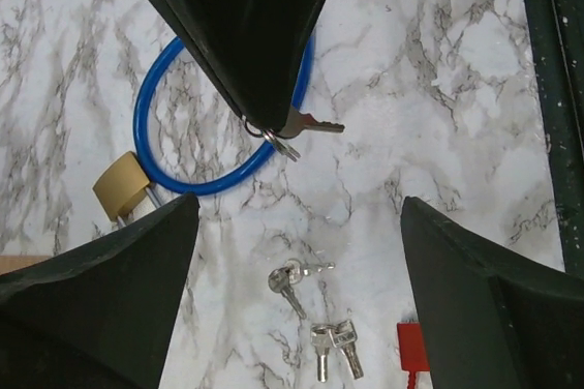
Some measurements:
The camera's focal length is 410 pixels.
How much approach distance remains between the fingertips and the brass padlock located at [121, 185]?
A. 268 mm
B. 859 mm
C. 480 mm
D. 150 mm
D
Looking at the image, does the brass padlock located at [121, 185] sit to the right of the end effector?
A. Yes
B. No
B
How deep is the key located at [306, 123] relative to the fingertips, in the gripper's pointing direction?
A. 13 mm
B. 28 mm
B
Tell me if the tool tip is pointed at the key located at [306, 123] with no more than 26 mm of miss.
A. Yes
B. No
A
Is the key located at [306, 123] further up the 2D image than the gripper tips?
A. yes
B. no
A
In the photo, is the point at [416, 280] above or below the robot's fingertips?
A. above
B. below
B
